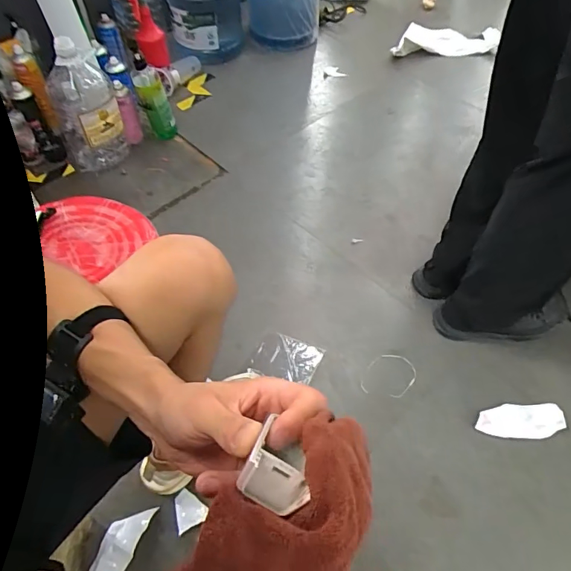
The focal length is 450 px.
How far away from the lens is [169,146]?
1.36m

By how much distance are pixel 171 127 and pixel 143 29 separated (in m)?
0.39

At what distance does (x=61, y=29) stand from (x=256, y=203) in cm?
69.6

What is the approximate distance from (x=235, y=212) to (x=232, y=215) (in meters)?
0.01

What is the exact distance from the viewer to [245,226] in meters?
1.20

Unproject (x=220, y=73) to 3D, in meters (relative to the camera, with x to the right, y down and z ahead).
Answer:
(-0.226, -0.739, 1.567)

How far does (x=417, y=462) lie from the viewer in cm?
84.8

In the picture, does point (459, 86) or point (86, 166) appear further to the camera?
point (459, 86)

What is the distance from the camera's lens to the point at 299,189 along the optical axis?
1.27 meters

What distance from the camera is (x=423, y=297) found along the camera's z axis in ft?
3.38

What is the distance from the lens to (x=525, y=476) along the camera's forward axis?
0.82 m

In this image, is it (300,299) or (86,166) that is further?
(86,166)

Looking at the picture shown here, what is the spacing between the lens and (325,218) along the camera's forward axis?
1.20 metres

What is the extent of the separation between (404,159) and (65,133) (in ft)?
3.24

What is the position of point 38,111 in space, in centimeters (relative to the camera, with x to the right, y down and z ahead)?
(-68.1, -48.1, 124.2)

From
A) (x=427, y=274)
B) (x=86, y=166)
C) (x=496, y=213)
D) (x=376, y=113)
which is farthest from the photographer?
(x=376, y=113)

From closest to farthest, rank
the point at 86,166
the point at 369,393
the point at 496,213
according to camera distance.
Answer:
the point at 496,213
the point at 369,393
the point at 86,166

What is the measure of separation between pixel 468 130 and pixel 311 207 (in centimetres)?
62.8

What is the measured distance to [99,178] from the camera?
126.4 cm

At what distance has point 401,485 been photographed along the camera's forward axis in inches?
32.61

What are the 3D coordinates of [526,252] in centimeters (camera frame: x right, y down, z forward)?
(39.1, -5.4, 73.0)

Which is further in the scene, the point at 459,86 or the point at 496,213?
the point at 459,86

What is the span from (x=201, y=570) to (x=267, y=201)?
1.08m
